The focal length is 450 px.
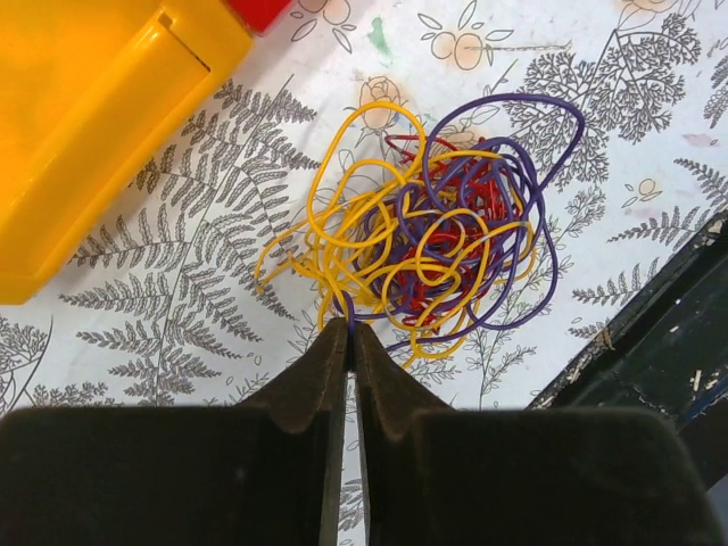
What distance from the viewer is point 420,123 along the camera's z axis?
0.175m

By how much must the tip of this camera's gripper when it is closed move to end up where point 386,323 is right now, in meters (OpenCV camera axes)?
(0.015, 0.003, 0.053)

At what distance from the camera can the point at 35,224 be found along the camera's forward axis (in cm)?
13.5

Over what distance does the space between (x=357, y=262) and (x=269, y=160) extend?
52mm

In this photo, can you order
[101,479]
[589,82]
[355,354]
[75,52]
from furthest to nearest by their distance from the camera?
1. [589,82]
2. [75,52]
3. [355,354]
4. [101,479]

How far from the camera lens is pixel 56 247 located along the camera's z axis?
144mm

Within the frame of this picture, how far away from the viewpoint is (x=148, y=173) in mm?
170

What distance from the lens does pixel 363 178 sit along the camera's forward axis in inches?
7.10

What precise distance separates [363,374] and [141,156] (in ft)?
0.324

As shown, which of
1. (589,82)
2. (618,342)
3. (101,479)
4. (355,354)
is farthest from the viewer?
(618,342)

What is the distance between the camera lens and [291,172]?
6.94 inches

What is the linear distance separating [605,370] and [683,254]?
0.229 feet

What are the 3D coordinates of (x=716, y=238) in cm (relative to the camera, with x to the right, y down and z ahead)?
(17.7, -1.9, 21.6)

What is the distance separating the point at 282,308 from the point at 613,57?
17.0 centimetres

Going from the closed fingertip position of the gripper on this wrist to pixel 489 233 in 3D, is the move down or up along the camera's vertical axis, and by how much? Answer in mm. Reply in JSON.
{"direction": "up", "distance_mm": 34}

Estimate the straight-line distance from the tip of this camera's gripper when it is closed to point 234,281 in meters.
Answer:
0.065

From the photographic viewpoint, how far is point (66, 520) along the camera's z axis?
2.9cm

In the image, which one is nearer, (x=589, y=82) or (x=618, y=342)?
(x=589, y=82)

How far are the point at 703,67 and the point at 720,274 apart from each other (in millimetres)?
103

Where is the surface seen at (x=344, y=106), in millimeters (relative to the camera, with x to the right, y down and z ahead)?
(-4, -65, 170)

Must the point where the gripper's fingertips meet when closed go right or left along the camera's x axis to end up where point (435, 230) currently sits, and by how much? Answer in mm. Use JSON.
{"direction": "right", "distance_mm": 30}

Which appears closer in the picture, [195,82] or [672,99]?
[195,82]

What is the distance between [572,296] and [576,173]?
0.191ft

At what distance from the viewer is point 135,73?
0.120m

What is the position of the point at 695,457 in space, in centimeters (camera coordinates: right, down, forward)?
(2.4, 1.3, 3.2)

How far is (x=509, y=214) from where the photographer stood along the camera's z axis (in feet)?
0.540

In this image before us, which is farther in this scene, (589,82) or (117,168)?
(589,82)
